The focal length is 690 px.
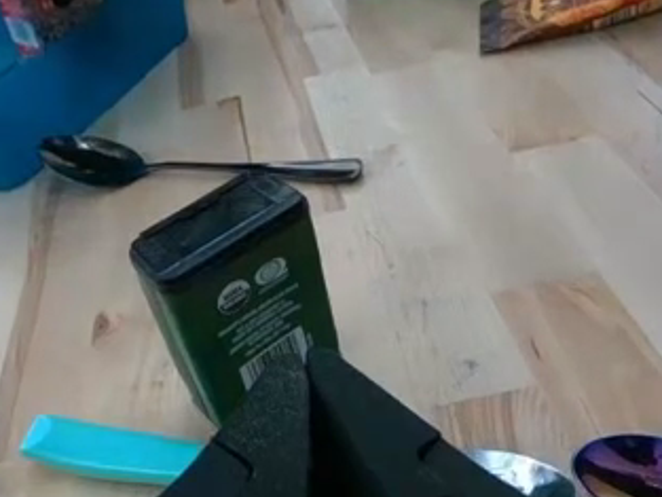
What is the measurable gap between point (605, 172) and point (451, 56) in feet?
0.526

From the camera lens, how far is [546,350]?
26.5cm

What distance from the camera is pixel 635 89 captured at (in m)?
0.399

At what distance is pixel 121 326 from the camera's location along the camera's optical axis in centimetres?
31.2

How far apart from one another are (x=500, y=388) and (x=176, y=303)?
121mm

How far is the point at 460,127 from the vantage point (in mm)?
398

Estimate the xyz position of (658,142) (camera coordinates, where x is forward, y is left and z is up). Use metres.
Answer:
(0.357, -0.157, 0.051)

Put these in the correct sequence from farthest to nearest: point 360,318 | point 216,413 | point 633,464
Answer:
point 360,318 > point 216,413 > point 633,464

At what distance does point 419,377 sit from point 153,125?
28.5 cm

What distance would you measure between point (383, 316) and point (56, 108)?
0.273 metres

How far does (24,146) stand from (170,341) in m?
0.248

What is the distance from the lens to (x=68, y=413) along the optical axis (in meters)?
0.274

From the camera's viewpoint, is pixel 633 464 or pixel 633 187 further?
pixel 633 187

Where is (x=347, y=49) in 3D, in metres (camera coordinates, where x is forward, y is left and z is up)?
(0.505, -0.010, 0.144)

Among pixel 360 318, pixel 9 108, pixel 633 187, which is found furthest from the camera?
pixel 9 108

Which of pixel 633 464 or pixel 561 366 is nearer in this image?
pixel 633 464

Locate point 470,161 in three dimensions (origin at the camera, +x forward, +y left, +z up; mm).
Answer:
(371, -71, 45)

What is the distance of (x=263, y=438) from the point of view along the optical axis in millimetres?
73

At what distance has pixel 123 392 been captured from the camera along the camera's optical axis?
0.918ft

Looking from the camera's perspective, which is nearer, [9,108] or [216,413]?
[216,413]

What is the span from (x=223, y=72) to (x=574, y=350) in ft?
1.127

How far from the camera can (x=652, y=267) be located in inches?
11.51

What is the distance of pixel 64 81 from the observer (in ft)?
1.418
